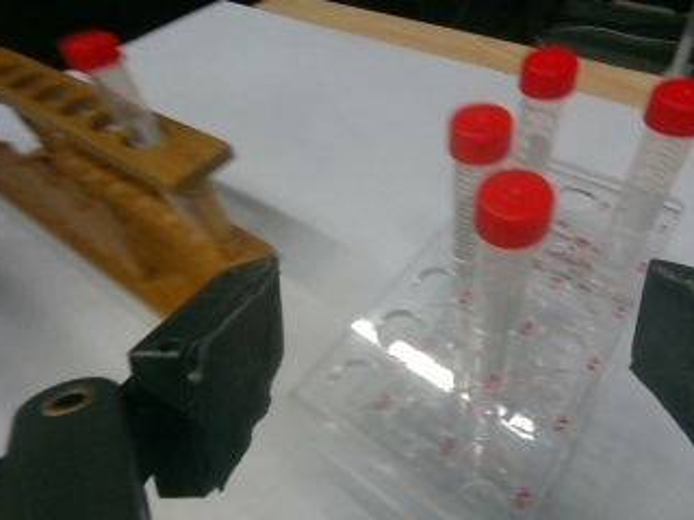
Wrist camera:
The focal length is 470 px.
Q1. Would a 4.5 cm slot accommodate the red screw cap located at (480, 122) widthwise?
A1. yes

